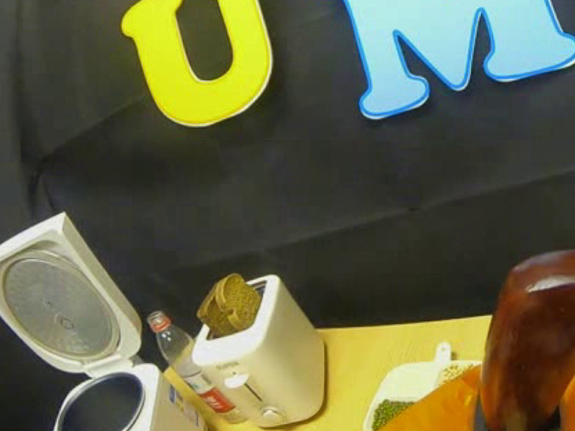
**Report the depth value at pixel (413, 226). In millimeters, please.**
723

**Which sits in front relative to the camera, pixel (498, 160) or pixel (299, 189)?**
pixel (498, 160)

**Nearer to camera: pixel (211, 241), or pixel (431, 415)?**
pixel (431, 415)

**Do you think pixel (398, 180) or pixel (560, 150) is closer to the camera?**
pixel (560, 150)

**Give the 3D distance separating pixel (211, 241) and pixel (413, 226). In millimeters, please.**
417

